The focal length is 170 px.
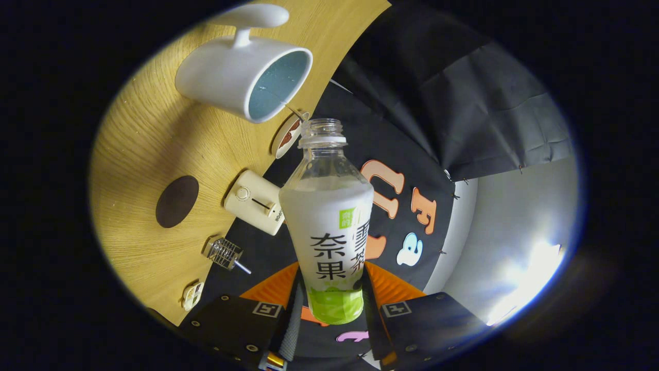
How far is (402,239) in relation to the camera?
81.8cm

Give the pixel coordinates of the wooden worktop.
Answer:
[138, 144]

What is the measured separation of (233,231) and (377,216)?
2.008 feet

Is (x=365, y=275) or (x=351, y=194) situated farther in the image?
(x=365, y=275)

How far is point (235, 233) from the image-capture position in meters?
0.514

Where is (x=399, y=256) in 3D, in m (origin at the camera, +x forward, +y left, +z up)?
(0.791, -0.352, -0.395)

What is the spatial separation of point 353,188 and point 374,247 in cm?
72.4

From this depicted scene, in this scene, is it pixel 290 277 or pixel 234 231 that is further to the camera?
pixel 234 231

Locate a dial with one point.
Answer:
[243,194]

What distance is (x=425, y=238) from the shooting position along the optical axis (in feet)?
3.020

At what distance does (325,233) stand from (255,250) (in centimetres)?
56.8

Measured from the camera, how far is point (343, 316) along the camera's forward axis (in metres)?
0.102

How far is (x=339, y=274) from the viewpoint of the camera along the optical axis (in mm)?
96

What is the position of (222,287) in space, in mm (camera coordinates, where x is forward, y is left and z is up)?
(443, 430, -426)

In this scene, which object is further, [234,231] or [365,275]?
[234,231]

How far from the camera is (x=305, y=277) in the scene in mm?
108

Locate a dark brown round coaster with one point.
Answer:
(177, 201)

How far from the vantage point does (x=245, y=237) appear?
1.726 feet

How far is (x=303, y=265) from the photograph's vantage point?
102 millimetres

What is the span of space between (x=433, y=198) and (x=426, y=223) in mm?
214

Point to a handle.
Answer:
(257, 15)
